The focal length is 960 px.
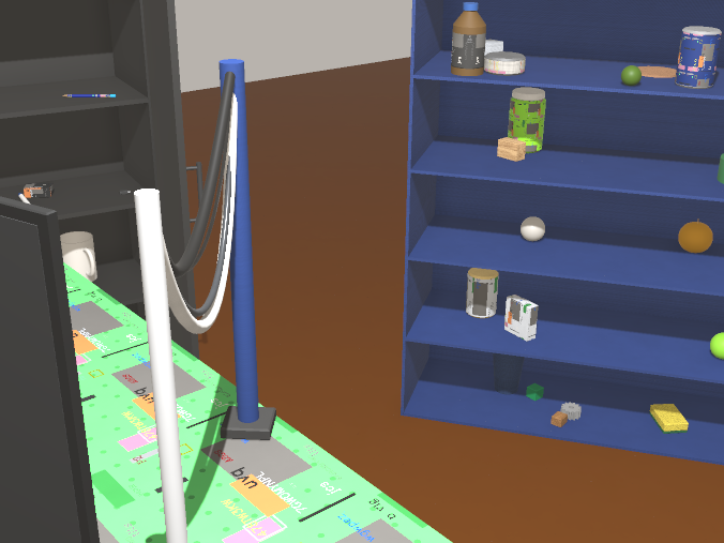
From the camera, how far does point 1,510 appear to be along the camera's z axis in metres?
0.699

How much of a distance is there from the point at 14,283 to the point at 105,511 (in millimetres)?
461

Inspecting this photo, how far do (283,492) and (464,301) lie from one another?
1.441 m

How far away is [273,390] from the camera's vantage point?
95.05 inches

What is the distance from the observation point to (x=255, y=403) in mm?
1111

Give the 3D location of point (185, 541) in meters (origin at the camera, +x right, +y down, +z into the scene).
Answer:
(-0.145, 0.222, 0.787)

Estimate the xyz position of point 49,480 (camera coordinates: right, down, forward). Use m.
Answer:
(-0.212, 0.142, 0.653)

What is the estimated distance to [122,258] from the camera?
2541 millimetres

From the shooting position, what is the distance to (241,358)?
1083 mm

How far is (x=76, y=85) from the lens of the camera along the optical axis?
226.7 cm

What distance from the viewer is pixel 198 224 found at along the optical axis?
83.7cm

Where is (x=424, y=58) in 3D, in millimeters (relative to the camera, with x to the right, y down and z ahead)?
(135, -458, 2069)

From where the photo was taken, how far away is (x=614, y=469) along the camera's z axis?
2.110m

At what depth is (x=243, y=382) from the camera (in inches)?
43.12

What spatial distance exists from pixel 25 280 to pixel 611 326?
1.884 metres
